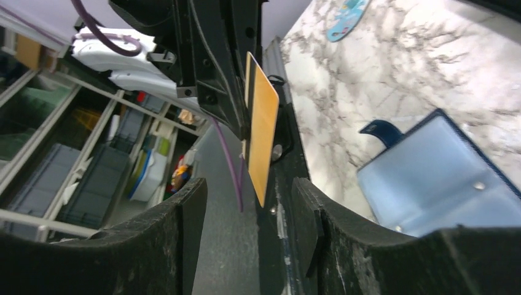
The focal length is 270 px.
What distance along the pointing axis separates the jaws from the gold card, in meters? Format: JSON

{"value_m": 0.034}

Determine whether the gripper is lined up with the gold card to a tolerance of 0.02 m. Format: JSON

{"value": false}

